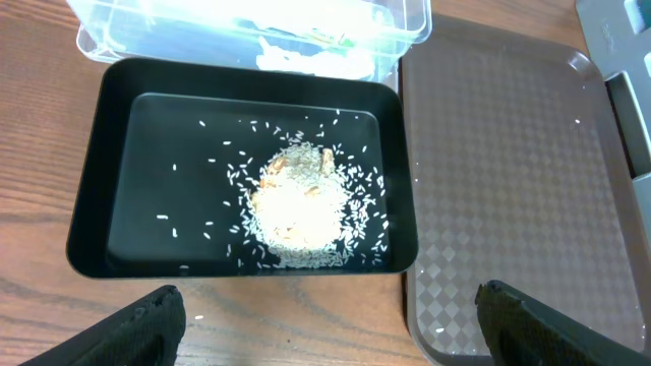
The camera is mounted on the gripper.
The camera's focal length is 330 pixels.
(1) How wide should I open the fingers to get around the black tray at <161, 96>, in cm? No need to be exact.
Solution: That'd be about 19 cm.
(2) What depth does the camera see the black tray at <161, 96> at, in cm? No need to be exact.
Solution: 32 cm.
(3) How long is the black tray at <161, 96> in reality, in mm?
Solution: 274 mm or so.
